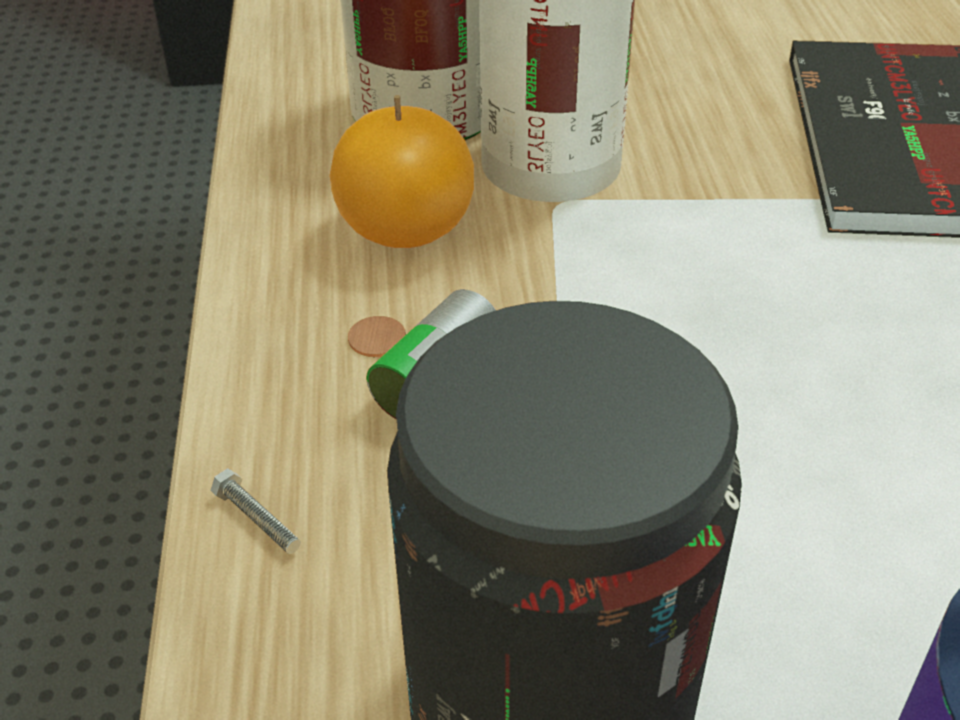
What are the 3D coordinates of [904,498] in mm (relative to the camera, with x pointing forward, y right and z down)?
(387, 141, 46)

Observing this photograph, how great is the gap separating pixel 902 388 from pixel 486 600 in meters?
0.244

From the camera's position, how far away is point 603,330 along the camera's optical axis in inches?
10.61

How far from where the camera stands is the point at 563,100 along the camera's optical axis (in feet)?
1.581

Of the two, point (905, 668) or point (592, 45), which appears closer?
point (905, 668)

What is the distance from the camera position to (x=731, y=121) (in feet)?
1.852

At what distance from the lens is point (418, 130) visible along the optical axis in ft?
1.510

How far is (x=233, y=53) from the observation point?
0.621 metres

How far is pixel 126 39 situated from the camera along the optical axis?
263.8 cm

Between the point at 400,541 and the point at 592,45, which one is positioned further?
the point at 592,45

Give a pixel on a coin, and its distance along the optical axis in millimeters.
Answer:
(375, 335), 449 millimeters

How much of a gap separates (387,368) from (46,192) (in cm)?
197.8

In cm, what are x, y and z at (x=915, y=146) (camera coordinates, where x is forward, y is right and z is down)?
(52.4, 19.6, -9.6)

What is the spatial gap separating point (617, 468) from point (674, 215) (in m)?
0.288

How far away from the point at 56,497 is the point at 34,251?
603mm

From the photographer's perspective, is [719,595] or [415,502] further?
[719,595]

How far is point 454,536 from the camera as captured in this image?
23.8 cm

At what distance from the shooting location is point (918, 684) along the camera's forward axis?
0.219m
